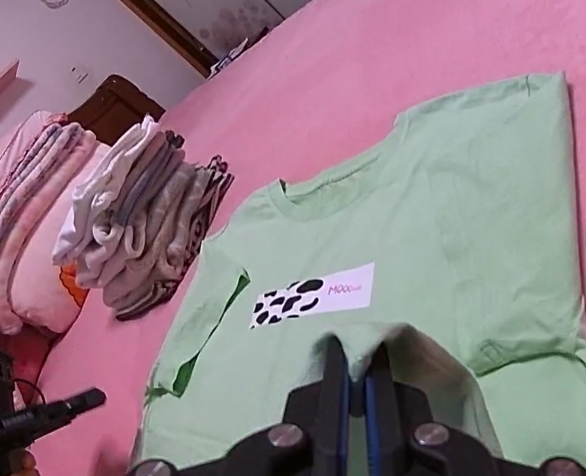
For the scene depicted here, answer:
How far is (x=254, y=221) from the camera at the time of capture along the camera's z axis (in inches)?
20.27

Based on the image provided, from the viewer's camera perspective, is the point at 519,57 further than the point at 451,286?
Yes

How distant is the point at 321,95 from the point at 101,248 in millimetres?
406

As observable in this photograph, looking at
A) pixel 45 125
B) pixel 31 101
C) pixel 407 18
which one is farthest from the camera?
pixel 31 101

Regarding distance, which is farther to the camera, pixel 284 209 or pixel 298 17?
pixel 298 17

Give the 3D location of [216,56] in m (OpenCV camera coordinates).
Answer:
(-0.528, -1.177, 2.598)

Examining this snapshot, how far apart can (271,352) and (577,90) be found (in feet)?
1.035

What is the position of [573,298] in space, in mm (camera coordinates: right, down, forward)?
(132, 30, 171)

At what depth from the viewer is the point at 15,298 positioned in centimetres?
98.5

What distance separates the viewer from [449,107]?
1.114 feet

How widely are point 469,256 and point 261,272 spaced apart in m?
0.236

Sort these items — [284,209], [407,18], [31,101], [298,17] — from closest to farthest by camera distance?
[284,209], [407,18], [298,17], [31,101]

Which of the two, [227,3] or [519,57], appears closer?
[519,57]

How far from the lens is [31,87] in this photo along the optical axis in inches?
70.49

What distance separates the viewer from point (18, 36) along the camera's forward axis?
5.764ft

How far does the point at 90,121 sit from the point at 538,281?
2105 mm

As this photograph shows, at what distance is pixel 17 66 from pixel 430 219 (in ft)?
7.106

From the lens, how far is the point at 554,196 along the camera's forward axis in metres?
0.207

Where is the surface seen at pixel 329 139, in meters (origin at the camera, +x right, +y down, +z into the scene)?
(0.042, -0.118, 0.501)

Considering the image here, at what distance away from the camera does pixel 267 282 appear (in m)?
0.417

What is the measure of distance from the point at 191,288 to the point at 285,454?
1.534ft

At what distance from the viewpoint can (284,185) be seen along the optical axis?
20.15 inches

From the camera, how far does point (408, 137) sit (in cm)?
36.6
